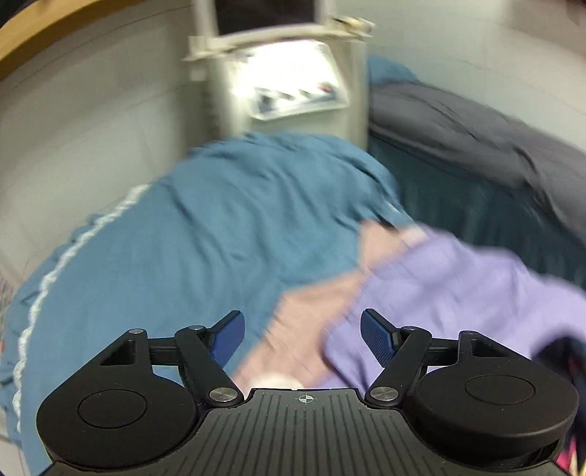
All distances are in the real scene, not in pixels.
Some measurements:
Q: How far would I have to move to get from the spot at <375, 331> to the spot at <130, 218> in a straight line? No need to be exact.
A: 39 centimeters
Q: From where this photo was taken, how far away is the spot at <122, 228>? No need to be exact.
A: 34 centimeters
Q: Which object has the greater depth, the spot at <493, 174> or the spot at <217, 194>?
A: The spot at <493, 174>
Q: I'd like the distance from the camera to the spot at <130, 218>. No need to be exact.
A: 36 centimeters
